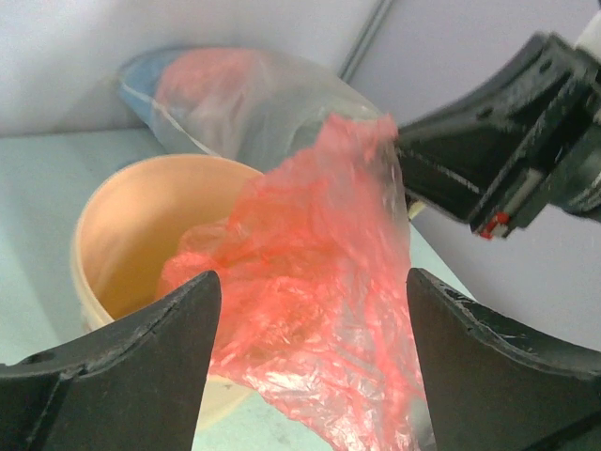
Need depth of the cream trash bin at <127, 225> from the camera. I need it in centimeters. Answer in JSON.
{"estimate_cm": 43.4}
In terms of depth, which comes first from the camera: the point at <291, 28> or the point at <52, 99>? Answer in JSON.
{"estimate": "point at <52, 99>"}
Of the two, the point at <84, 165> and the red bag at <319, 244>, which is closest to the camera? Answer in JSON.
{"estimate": "red bag at <319, 244>"}
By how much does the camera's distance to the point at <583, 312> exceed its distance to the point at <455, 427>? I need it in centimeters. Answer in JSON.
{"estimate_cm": 66.1}
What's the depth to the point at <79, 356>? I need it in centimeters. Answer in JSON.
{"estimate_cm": 7.1}
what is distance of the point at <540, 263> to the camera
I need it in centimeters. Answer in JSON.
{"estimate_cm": 79.3}
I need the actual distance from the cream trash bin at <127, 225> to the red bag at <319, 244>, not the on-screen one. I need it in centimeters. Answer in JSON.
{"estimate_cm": 25.7}
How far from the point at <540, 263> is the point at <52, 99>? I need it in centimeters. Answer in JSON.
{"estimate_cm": 93.3}
